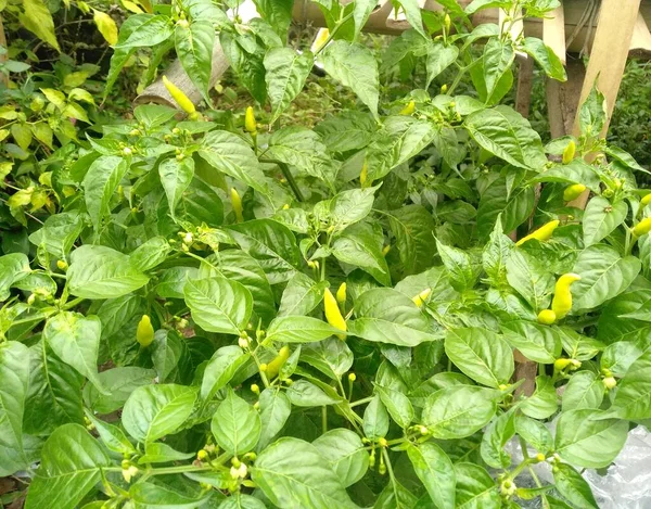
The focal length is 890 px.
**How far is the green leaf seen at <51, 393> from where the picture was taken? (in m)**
0.666

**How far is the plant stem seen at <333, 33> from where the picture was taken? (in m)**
0.819

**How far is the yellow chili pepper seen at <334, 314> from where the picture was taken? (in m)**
0.700

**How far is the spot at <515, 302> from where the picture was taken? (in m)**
0.726

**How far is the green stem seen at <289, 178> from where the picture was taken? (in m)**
0.907

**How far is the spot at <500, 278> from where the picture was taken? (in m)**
0.743

